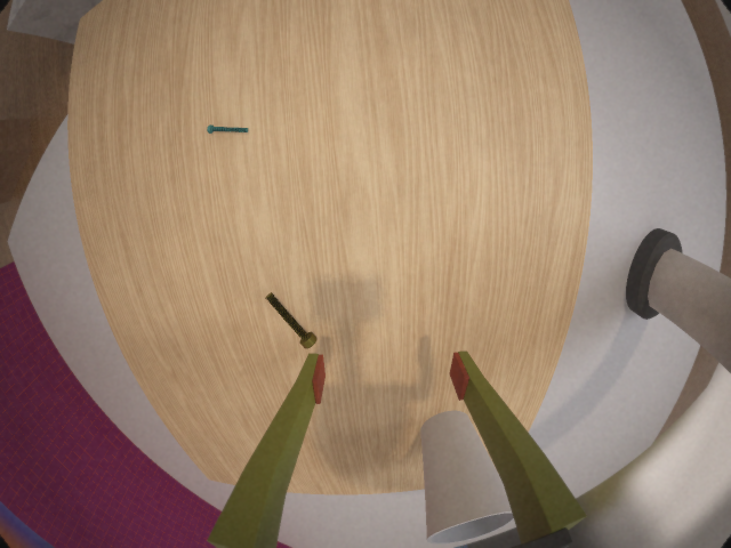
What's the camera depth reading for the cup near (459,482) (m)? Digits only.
0.147
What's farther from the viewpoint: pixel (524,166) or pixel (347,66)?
pixel (524,166)
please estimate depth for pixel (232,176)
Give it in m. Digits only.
0.147
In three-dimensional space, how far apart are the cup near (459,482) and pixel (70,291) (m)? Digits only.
0.395
